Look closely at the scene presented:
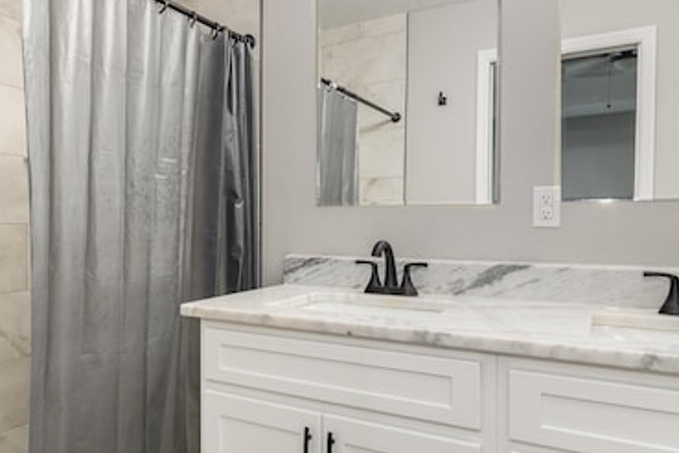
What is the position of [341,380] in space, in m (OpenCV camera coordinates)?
(0.00, 0.36, 1.32)

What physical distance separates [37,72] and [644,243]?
1645mm

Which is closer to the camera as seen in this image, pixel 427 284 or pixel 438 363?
pixel 438 363

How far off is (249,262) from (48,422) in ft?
2.79

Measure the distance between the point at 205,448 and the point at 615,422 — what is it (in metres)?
1.00

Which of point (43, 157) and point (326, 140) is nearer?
point (43, 157)

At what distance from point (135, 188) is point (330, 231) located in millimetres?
691

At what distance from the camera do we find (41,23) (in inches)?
52.2

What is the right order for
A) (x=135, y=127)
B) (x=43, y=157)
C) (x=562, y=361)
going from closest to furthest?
1. (x=562, y=361)
2. (x=43, y=157)
3. (x=135, y=127)

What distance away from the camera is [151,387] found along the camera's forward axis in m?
1.74

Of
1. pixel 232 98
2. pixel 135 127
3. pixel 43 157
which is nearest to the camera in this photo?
pixel 43 157

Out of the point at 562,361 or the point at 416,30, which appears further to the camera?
the point at 416,30

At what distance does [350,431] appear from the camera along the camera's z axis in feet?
4.29

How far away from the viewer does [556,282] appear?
5.29ft

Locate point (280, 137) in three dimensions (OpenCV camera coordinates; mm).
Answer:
(-226, -335, 2043)

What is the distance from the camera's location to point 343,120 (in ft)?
6.41

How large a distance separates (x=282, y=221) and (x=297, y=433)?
2.86 ft

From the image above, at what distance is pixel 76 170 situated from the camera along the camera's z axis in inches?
56.1

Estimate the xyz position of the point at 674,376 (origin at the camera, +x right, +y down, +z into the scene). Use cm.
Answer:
(59, 27, 105)

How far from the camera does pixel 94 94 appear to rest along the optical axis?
4.85 ft

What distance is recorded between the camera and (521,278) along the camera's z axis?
1.65 meters

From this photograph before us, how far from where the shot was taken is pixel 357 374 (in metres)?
1.30

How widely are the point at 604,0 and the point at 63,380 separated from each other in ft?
5.94
